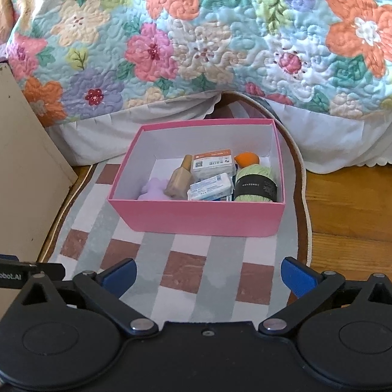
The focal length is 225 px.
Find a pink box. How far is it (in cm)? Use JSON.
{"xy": [198, 218], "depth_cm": 35.6}
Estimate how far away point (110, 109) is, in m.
0.48
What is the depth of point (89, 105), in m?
0.46
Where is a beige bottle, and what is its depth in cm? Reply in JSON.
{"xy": [179, 181], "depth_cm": 43.4}
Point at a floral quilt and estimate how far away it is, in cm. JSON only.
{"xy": [211, 54], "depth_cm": 34.0}
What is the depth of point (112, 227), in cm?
43.9
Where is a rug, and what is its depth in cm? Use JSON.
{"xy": [187, 271], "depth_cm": 37.3}
